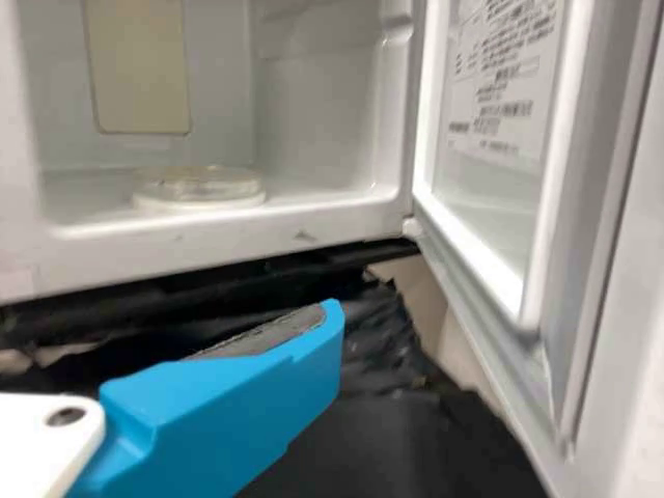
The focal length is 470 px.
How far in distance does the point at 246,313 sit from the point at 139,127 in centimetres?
27.2

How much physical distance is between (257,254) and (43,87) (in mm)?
304

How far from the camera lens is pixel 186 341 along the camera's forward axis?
1.033 ft

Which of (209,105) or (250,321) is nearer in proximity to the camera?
(250,321)

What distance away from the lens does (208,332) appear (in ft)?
1.050

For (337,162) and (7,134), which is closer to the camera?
(7,134)

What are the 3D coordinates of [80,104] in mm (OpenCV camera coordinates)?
(-249, -143, 466)

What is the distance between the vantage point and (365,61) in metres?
0.410

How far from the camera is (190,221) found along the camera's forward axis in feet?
0.920

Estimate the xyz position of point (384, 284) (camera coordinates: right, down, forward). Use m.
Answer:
(0.045, 0.031, 0.398)

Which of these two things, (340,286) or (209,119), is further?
(209,119)

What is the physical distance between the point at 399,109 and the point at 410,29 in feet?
0.197

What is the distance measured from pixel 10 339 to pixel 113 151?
305 mm

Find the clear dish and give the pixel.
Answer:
(198, 188)

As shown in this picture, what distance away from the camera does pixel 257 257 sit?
1.045ft

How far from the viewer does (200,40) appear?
509 mm

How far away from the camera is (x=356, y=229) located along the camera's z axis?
385 mm

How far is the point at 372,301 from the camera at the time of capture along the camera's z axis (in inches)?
14.61
